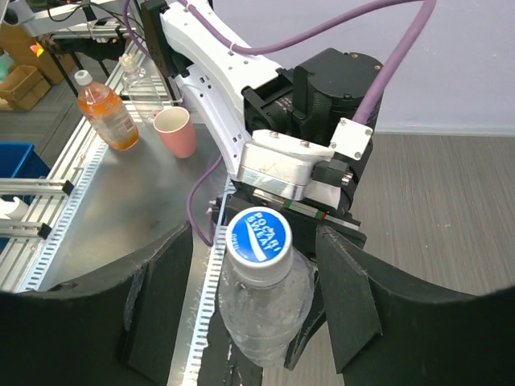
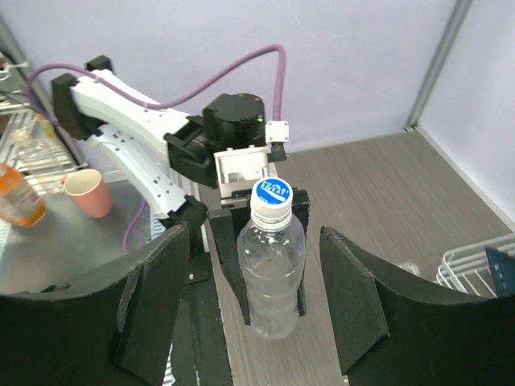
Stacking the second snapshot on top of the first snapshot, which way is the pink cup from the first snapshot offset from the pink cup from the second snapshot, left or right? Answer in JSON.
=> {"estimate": "right"}
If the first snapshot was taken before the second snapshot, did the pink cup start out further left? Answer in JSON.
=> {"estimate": "no"}
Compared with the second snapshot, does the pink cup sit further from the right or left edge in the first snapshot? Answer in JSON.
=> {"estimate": "left"}
